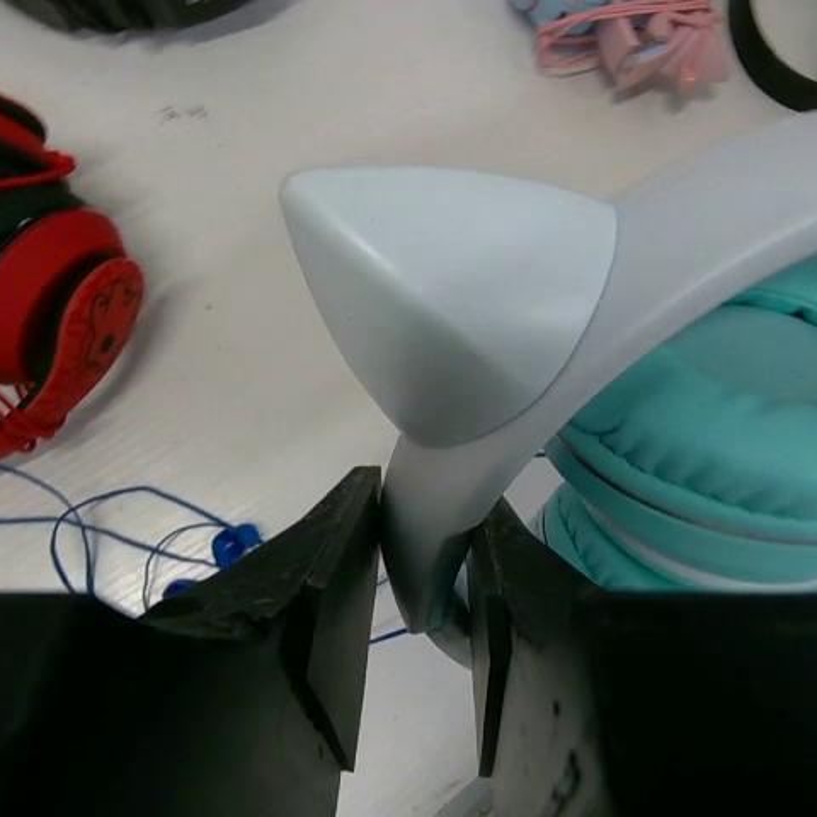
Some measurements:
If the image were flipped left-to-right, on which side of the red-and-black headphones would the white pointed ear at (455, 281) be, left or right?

left

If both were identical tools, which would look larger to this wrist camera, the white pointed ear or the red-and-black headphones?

the white pointed ear

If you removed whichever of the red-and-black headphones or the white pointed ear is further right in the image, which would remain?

the red-and-black headphones

